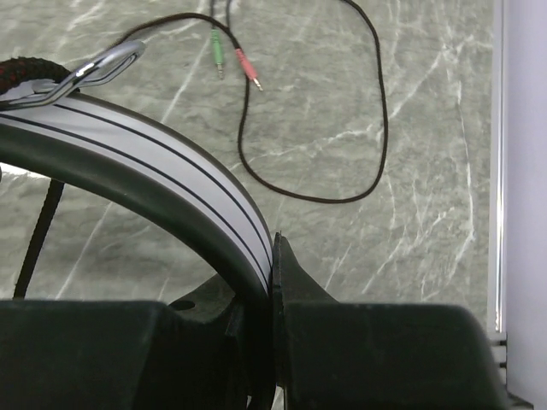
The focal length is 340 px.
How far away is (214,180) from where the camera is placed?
0.302ft

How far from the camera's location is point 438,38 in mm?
438

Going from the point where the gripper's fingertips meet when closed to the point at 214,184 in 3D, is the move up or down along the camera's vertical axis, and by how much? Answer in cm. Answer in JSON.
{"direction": "up", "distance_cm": 2.3}

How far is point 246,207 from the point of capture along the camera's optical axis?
0.332 ft

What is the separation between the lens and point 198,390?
49 millimetres

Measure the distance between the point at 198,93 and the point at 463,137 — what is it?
342 mm

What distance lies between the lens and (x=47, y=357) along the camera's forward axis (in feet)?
0.100

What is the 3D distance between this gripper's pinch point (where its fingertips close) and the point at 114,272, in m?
0.210

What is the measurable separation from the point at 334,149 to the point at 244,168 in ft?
0.348

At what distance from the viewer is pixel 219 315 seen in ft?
0.212

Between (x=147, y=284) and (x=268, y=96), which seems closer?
(x=147, y=284)

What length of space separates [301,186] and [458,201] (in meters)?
0.220

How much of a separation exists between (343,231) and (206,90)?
0.207m

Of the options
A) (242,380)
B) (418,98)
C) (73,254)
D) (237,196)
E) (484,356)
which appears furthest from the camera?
(418,98)

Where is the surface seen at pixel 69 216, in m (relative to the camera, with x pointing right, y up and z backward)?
(-0.183, -0.012, -0.290)

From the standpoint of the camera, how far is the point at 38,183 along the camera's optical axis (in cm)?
28.4

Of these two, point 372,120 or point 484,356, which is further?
point 372,120

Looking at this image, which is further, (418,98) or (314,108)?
(418,98)

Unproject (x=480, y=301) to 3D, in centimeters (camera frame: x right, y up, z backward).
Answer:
(26.2, -12.9, -43.3)

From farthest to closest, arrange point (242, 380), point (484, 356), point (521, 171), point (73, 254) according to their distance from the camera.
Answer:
point (521, 171) → point (73, 254) → point (242, 380) → point (484, 356)

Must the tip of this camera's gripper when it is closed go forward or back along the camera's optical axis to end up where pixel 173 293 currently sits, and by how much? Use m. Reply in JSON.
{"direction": "forward", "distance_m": 0.164}

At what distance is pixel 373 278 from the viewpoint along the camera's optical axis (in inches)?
15.10

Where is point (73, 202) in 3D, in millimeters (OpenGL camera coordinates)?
(-180, 0, -291)

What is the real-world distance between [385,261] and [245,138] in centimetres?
21.2

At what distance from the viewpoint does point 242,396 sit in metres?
0.077

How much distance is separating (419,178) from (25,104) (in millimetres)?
410

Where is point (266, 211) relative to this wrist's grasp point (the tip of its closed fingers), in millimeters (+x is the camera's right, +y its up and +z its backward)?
(-9, 10, -198)
